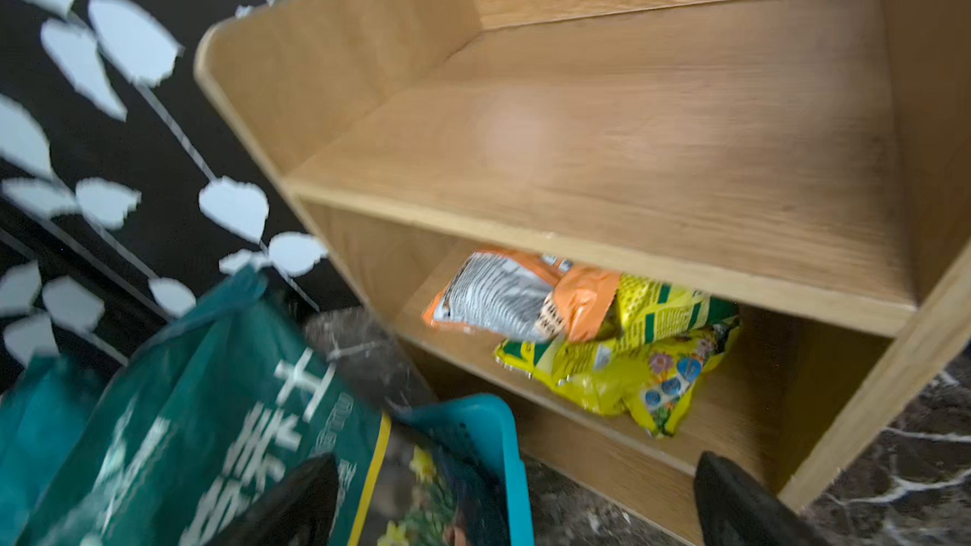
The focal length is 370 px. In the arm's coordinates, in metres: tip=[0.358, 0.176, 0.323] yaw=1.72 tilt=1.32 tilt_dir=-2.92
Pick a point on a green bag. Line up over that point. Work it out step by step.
Green bag: pixel (225, 404)
Spot straight below the gripper: (513, 472)
Gap right in the image: about -0.160 m
Gap up in the image: about 0.055 m
Image right, in the arm's axes = (cos(yaw), sin(yaw)) = (cos(1.72), sin(1.72)) = (-0.149, 0.989)
Image up, in the arm's axes = (-sin(yaw), cos(yaw)) = (-0.989, -0.149)
Move = gap right * image right + gap up * image up = -0.160 * (-0.149, 0.989) + 0.055 * (-0.989, -0.149) = (-0.031, -0.166) m
Goal = tip + move = (0.358, 0.176) + (-0.031, -0.166) = (0.327, 0.010) m
Distance to move = sqrt((-0.031)^2 + (-0.166)^2) = 0.169 m
Already lined up (within 0.02 m)? 0.169 >= 0.02, so no
